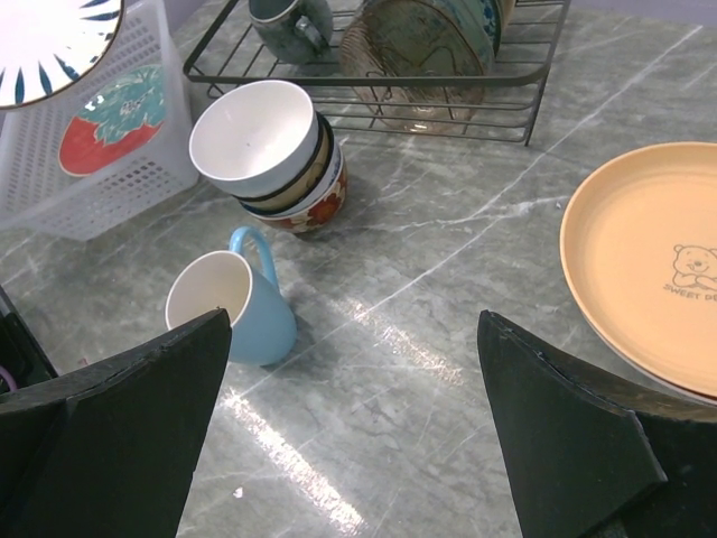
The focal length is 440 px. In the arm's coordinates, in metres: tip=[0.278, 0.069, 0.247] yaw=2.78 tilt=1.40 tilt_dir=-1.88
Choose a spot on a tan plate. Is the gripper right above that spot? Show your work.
Tan plate: at (639, 232)
Where the gripper would land: (456, 431)
Error right in the picture ≈ 0.160 m
Error up in the picture ≈ 0.136 m
Picture right, in the arm's axes = (cos(yaw), sin(yaw)) = (cos(2.78), sin(2.78)) = (-0.935, 0.354)
Picture up, in the arm's axes = (-sin(yaw), cos(yaw)) = (-0.354, -0.935)
Move = error right × picture right + error up × picture up = 0.160 × (-0.935, 0.354) + 0.136 × (-0.354, -0.935) = (-0.198, -0.071) m
New position = tip + move = (0.278, 0.069) + (-0.198, -0.071) = (0.080, -0.002) m
Length of the move = √((-0.198)² + (-0.071)²) = 0.210 m
Lined up (within 0.02 m)? 0.210 ≥ 0.02, so no
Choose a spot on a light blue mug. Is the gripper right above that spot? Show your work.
Light blue mug: at (220, 279)
Where the gripper would land: (456, 431)
Error right in the picture ≈ -0.184 m
Error up in the picture ≈ 0.124 m
Picture right, in the arm's axes = (cos(yaw), sin(yaw)) = (cos(2.78), sin(2.78)) = (-0.935, 0.354)
Picture up, in the arm's axes = (-sin(yaw), cos(yaw)) = (-0.354, -0.935)
Move = error right × picture right + error up × picture up = -0.184 × (-0.935, 0.354) + 0.124 × (-0.354, -0.935) = (0.128, -0.181) m
New position = tip + move = (0.278, 0.069) + (0.128, -0.181) = (0.406, -0.112) m
Length of the move = √(0.128² + (-0.181)²) = 0.222 m
Lined up (within 0.02 m)? 0.222 ≥ 0.02, so no
